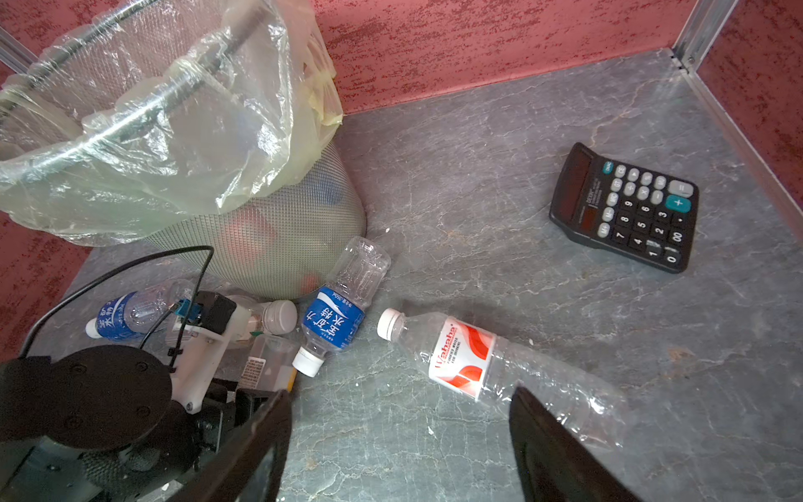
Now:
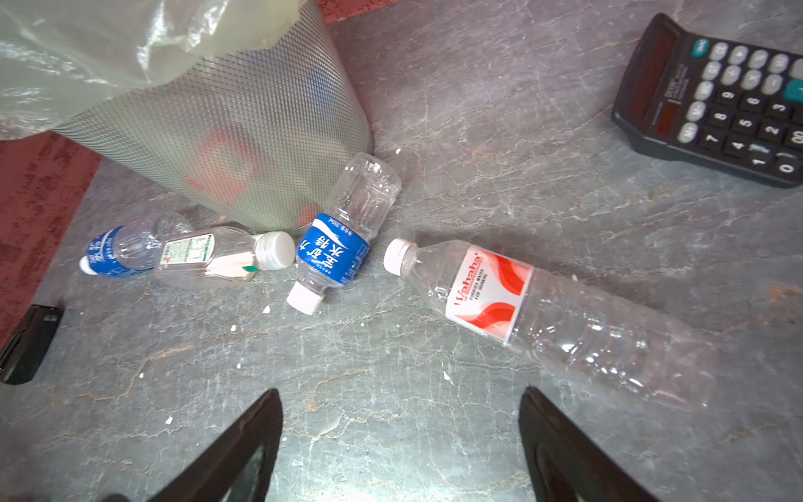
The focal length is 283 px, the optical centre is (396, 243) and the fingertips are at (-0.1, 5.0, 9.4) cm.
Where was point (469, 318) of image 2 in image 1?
[448, 378]
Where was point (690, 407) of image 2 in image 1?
[610, 448]
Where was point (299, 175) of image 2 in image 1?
[307, 255]
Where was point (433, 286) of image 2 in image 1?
[418, 351]
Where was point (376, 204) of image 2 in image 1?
[371, 279]
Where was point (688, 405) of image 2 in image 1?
[608, 446]
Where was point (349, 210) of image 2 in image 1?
[349, 285]
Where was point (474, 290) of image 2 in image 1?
[450, 355]
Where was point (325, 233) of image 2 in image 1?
[329, 305]
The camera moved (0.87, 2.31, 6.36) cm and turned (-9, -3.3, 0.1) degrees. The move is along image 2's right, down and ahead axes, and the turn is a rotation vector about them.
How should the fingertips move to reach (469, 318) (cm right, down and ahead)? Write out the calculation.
In image 1: (448, 378)
Lens distortion: small, but non-square pixels can throw off triangulation
Estimated depth ≈ 21.1 cm
Right of the camera ≈ 5.5 cm
Down from the camera ≈ 5.2 cm
From the fingertips = (right, down, depth) − fingertips = (5.5, 5.2, 21.1) − (-0.1, 5.0, 9.4) = (5.6, 0.2, 11.7) cm
If I closed now, would that point be between the fingertips? no
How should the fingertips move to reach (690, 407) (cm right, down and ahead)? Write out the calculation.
In image 1: (610, 448)
Lens distortion: small
Without the rotation = (610, 448) rotated by (9, 3.3, -0.1) degrees = (615, 393)
Disparity in x = 615 − 690 = -75 px
Pixels from centre = 615 − 396 = 219 px
Depth = (focal length × move right − pixels from centre × move ahead) / disparity = (283 × 0.87 − 219 × 6.36) / (-75) = (246.21 − 1392.84) / (-75) = -1146.63 / (-75) = 15.3 cm
Right of the camera ≈ 16.0 cm
Down from the camera ≈ 8.4 cm
From the fingertips = (right, down, depth) − fingertips = (16.0, 8.4, 15.3) − (-0.1, 5.0, 9.4) = (16.1, 3.4, 5.9) cm
If I closed now, would that point be between the fingertips? no
